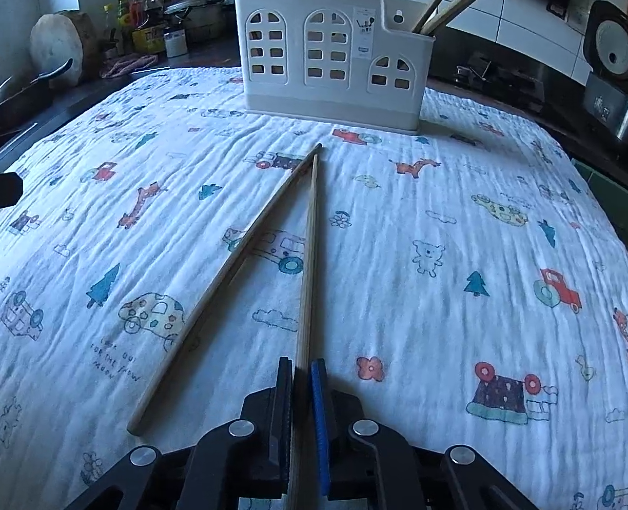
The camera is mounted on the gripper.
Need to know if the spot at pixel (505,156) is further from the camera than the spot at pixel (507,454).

yep

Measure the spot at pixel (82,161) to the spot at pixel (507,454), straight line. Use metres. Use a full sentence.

As the crow flies, the spot at pixel (82,161) to the spot at pixel (507,454) is 0.415 metres.

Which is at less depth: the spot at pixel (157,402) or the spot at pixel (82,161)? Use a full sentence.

Of the spot at pixel (157,402) and the spot at pixel (82,161), the shallower in depth is the spot at pixel (157,402).

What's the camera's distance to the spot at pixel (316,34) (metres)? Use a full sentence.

The camera sees the spot at pixel (316,34) at a depth of 0.241 metres.

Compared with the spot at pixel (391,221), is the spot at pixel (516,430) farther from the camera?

nope

